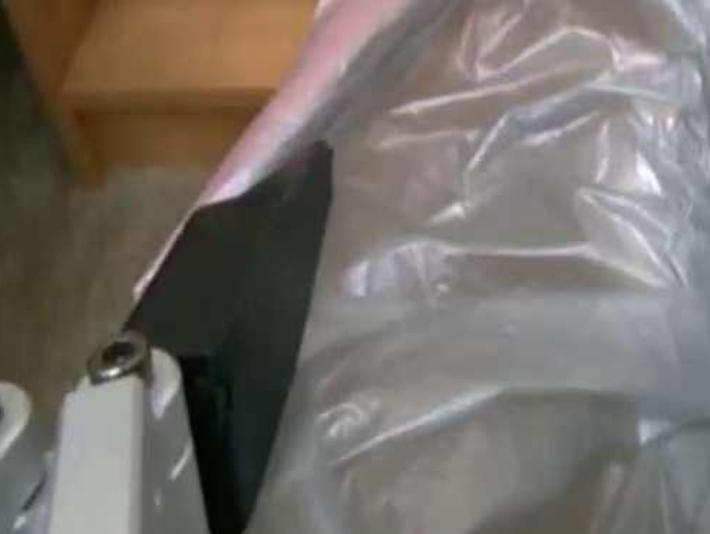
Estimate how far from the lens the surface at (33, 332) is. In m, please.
~0.465 m.

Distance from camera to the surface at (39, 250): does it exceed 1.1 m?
No.

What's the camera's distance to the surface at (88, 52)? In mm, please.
~476 mm.

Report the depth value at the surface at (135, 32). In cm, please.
~48.0 cm.

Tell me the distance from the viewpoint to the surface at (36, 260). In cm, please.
~48.7 cm.

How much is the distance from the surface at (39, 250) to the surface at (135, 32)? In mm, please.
~122 mm.

